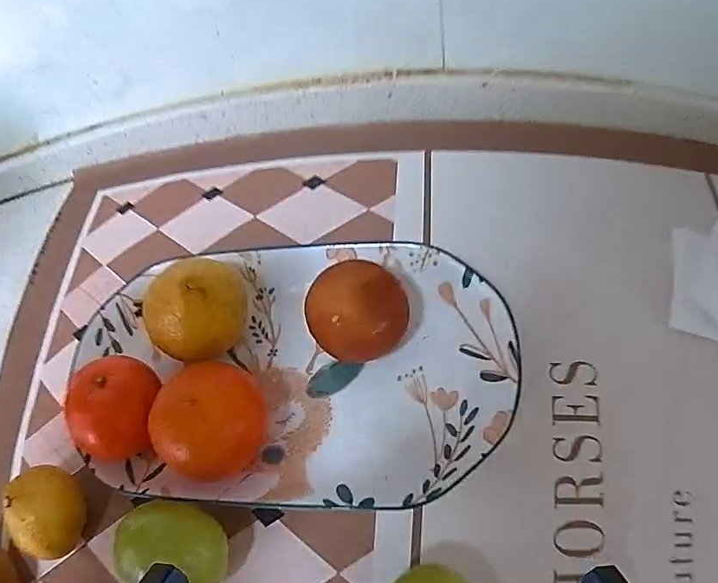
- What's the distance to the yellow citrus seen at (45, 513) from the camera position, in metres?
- I'd estimate 0.248m.
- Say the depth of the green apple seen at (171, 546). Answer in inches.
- 8.9in.
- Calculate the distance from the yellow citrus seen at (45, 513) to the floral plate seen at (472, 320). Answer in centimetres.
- Estimated: 27.0cm.
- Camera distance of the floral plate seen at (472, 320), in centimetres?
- I'd say 29.9cm.
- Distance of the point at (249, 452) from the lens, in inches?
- Close to 10.2in.
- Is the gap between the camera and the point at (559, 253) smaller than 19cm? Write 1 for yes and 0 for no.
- 0
